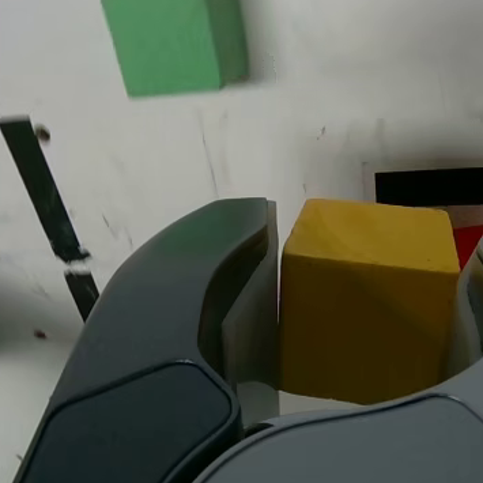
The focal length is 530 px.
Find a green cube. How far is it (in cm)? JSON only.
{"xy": [176, 26], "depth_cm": 19.1}
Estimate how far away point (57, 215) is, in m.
0.300
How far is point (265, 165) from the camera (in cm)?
25.4
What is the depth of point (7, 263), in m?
0.330
